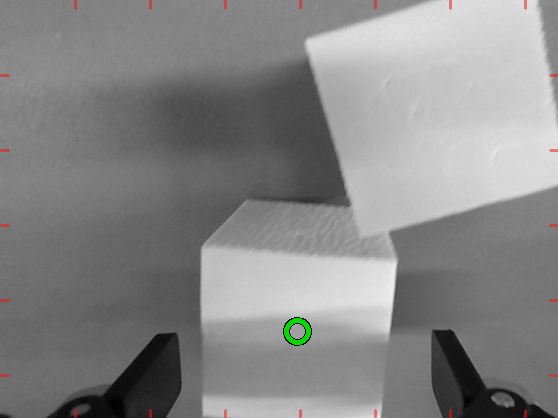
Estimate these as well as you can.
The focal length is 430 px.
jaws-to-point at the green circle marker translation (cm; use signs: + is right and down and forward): [-0.1, -1.7, -2.8]
